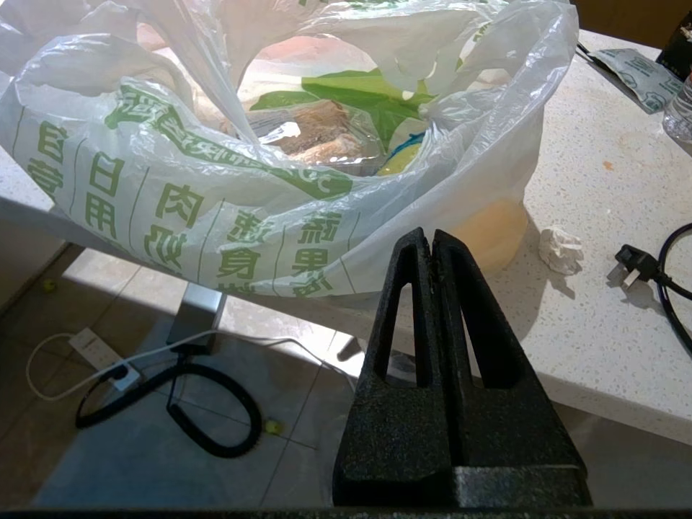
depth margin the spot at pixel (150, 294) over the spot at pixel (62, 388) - 18.8 cm
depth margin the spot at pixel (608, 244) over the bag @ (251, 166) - 10.0 cm
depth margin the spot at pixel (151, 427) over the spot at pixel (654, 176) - 64.1 cm
